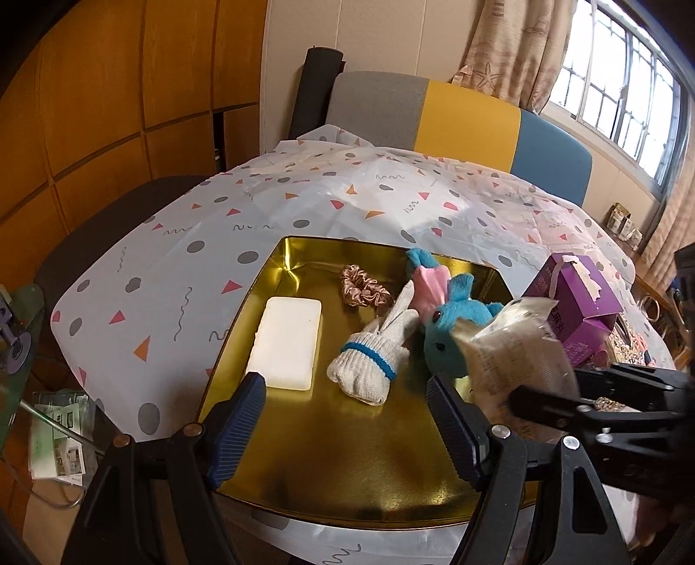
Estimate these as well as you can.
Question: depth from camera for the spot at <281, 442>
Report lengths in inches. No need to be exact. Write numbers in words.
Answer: Eight inches

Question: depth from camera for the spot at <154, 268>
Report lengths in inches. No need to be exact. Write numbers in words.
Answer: Thirteen inches

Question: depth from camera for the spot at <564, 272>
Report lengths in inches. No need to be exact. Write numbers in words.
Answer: Eight inches

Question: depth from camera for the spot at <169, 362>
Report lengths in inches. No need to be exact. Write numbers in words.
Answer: Nine inches

